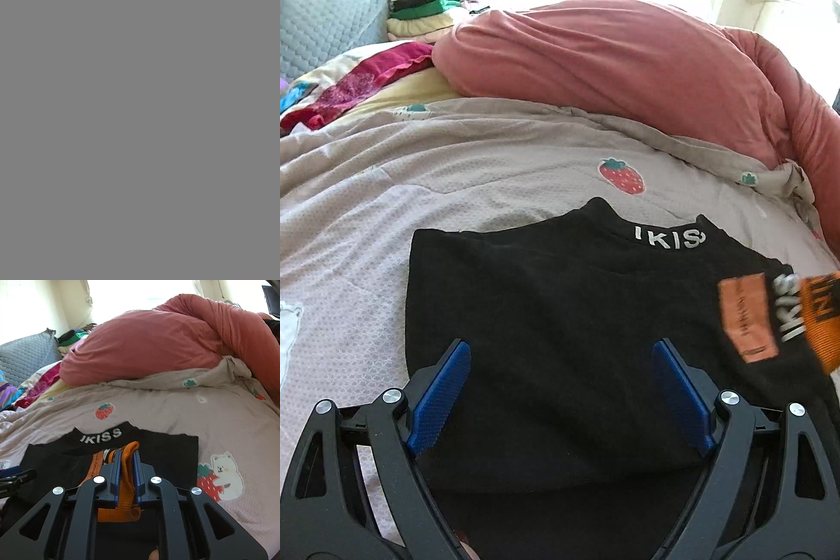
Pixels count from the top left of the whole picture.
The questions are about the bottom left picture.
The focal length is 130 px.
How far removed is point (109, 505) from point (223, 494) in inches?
7.01

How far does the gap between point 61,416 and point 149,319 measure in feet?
1.40

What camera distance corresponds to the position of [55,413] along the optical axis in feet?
1.31

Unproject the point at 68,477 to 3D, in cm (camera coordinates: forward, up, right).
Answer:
(19.7, -10.5, -12.7)

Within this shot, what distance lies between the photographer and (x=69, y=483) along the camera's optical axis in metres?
0.18

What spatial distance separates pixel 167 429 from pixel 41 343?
5.749 feet

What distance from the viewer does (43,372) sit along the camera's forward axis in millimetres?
762

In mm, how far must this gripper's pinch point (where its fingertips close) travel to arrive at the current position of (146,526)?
102

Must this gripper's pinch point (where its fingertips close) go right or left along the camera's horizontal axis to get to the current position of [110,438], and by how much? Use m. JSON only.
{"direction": "left", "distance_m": 0.050}

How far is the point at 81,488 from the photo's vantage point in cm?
6.2

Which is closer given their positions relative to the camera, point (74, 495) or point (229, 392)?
point (74, 495)

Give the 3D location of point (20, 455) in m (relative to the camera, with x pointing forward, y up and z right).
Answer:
(0.268, -0.108, -0.359)

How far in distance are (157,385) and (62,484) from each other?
353 mm

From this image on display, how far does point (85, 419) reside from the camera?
35.8 centimetres

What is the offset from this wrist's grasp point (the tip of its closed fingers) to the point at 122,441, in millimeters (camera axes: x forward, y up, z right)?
(130, -5, -23)

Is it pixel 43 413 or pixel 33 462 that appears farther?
pixel 43 413

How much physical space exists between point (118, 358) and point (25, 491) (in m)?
0.45

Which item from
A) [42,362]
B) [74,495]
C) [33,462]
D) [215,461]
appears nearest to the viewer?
[74,495]

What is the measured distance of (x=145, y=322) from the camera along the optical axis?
0.33 metres

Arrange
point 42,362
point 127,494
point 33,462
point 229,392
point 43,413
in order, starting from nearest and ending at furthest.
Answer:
point 127,494, point 33,462, point 229,392, point 43,413, point 42,362

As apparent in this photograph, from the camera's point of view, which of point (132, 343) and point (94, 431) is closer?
point (94, 431)

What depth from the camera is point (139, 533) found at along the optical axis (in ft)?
0.40

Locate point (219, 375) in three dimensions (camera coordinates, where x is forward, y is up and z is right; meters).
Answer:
(0.341, 0.135, 0.250)

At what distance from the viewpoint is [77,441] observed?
27.4 centimetres

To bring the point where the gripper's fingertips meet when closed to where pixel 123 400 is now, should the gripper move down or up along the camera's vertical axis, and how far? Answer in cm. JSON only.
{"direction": "up", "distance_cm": 9.9}

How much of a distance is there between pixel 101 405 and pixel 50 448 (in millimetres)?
201

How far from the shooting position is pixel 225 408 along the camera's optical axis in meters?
0.29
